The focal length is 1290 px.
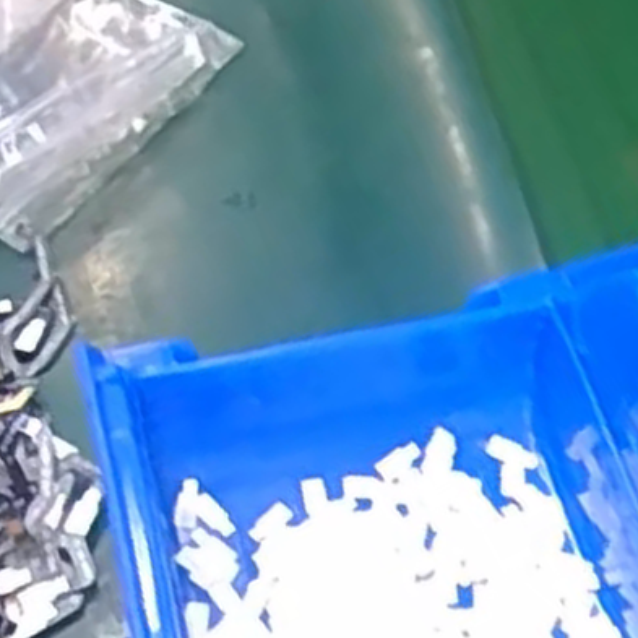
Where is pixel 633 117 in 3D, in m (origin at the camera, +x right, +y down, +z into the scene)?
(0.092, -0.059, 0.389)

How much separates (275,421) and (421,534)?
0.040 meters

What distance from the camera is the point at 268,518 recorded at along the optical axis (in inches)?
11.04

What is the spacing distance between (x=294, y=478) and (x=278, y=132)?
0.388 ft

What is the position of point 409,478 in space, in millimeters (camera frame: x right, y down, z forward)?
(20, 35, 288)

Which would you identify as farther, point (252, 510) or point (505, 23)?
point (505, 23)

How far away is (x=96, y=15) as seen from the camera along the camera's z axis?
36.8 cm

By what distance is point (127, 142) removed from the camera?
354mm

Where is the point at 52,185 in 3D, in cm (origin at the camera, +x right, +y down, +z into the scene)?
(-7.1, -3.6, 33.9)

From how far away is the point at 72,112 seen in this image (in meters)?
0.346

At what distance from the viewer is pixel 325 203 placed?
35.0cm

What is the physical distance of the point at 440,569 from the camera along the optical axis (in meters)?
0.276

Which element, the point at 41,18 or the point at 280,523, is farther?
the point at 41,18

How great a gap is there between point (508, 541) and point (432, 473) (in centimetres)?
2.2

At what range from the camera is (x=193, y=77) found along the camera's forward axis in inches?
14.22

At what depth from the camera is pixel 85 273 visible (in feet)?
1.080

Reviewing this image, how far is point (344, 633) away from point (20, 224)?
5.43 inches

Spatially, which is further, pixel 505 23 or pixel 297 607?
pixel 505 23

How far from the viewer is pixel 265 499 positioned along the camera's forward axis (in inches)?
11.15

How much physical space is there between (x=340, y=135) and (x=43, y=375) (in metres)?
0.113

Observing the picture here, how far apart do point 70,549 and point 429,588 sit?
77mm
